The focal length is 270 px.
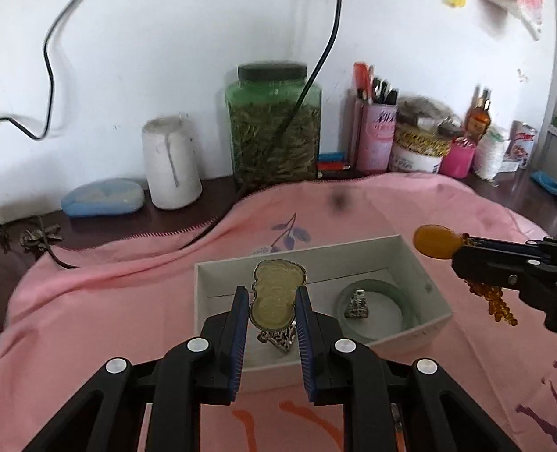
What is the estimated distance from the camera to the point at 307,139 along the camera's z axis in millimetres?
317

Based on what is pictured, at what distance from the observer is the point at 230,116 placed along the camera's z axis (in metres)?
0.315

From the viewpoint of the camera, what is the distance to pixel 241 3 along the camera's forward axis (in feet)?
0.848

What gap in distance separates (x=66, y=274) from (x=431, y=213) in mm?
453

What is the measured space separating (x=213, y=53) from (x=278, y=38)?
90mm

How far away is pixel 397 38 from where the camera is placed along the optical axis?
323mm

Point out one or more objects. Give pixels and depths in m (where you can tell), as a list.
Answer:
- pink pen holder (376, 135): 0.359 m
- pink cloth (118, 292): 0.227 m
- white open box (425, 281): 0.197 m
- silver ring (357, 303)
- green bangle (403, 297)
- white cup (170, 163): 0.307 m

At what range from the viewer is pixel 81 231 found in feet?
1.034

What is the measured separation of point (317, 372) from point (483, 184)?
532mm

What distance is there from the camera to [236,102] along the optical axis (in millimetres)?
296

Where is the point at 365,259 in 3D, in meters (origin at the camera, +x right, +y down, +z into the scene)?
(0.081, 0.030, 0.239)

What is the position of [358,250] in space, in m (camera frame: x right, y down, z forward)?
(0.071, 0.021, 0.230)

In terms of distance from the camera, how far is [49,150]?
297 millimetres

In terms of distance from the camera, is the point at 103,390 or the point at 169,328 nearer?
the point at 103,390

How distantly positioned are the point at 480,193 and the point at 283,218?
368mm

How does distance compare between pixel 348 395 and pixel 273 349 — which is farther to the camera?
pixel 273 349

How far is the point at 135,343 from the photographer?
0.189m

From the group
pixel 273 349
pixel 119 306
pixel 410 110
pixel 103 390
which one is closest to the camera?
pixel 103 390
